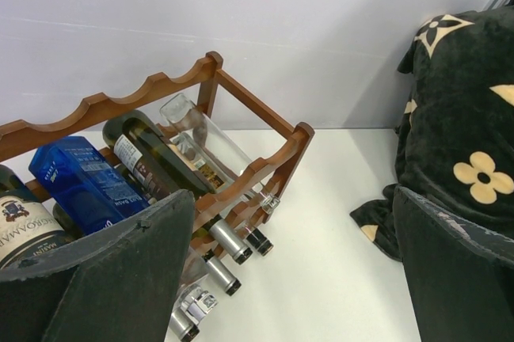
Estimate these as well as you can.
- Suppose you drive the end effector forward by 20 centimeters. Would you still come up short of the wine rack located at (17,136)?
A. No
B. Yes
- A
- In this picture, how far from the camera is the wine bottle located at (10,229)?
A. 35.3 centimeters
B. 75.5 centimeters
- A
- What forward distance along the tool axis separates the fingertips from the blue bottle located at (85,184)?
A. 2.0 centimeters
B. 15.4 centimeters
C. 7.8 centimeters
D. 4.0 centimeters
- B
- How far is the blue bottle located at (85,184) displaced sideways from the gripper fingers?
A. 25.5 centimeters to the left
B. 25.5 centimeters to the right
- A
